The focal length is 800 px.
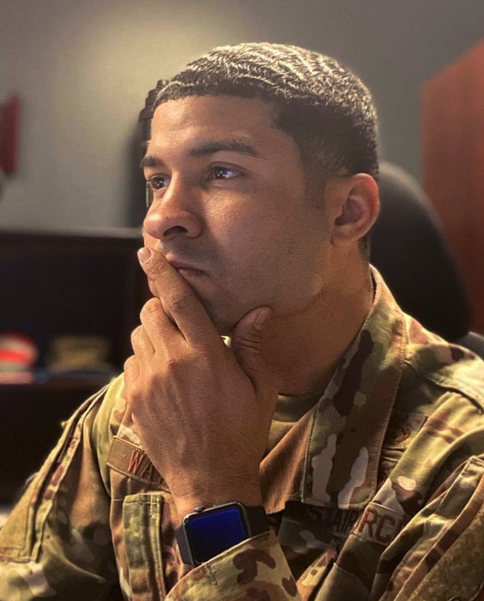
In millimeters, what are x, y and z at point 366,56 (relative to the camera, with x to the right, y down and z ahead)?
(181, -357, 1181)

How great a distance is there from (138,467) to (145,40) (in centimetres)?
42

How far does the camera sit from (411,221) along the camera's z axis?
2.40 feet

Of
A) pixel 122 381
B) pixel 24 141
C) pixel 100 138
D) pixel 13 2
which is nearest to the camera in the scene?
pixel 122 381

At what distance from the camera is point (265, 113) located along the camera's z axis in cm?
54

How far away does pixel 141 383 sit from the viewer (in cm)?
57

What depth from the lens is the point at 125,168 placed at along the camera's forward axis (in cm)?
75

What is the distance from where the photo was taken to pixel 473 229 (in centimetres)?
109

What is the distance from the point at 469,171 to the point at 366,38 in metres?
0.25

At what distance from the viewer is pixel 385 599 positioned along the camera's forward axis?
0.55 meters

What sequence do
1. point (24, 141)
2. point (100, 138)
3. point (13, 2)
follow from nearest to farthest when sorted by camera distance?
point (100, 138)
point (13, 2)
point (24, 141)

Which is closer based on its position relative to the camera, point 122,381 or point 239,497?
point 239,497

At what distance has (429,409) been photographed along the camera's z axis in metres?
0.62

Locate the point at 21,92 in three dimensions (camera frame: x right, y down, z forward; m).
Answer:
(-0.50, -0.47, 1.79)

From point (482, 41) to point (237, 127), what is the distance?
0.74m

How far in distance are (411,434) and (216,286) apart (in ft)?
0.63

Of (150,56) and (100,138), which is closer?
(150,56)

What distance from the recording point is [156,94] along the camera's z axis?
0.58 meters

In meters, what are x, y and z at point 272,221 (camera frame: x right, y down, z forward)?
(0.02, -0.05, 0.54)

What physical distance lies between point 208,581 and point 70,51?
1.16 m

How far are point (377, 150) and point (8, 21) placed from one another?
127cm

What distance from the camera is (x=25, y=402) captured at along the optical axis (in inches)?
60.8

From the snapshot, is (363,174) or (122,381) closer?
(363,174)
